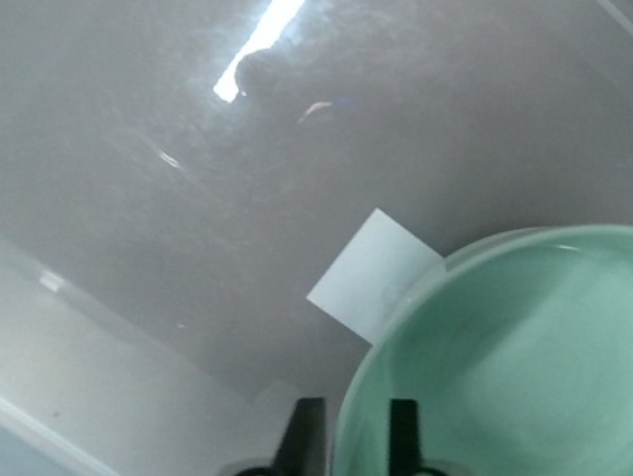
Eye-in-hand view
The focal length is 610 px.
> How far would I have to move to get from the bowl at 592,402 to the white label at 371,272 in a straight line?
3.3 inches.
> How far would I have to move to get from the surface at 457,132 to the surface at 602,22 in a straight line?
2.0 inches.
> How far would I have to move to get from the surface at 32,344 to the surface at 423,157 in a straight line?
5.1 inches.
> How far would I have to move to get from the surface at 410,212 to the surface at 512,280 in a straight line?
1.5 inches.
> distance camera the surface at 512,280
7.0 inches.
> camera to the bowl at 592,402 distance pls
7.4 inches.
